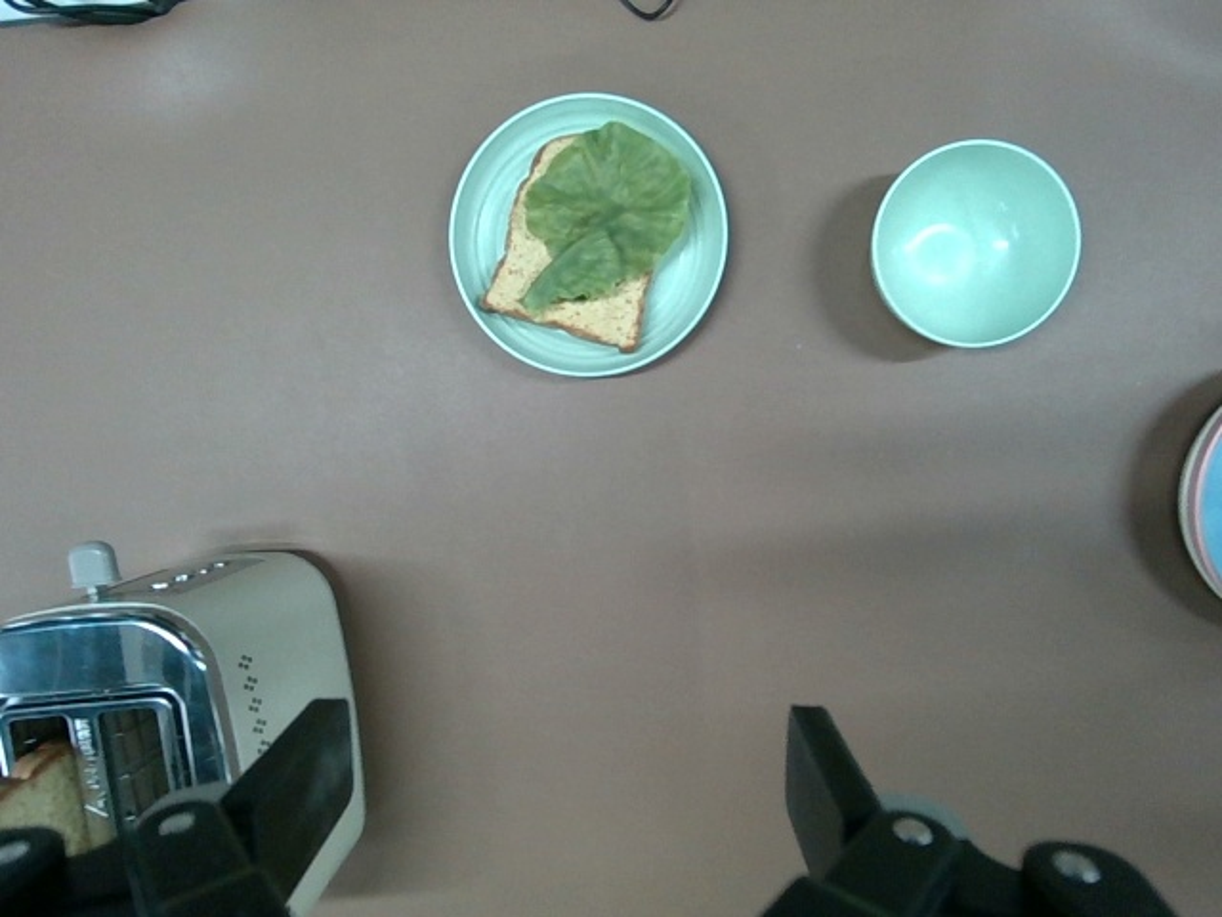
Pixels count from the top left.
Carrying the green bowl at column 978, row 230 to the leaf means a horizontal move to the left in the frame.
Carrying the toaster to the leaf means a horizontal move to the right in the frame.
The toaster is the target; the vertical direction the green bowl at column 978, row 230 needs to travel in the image is down.
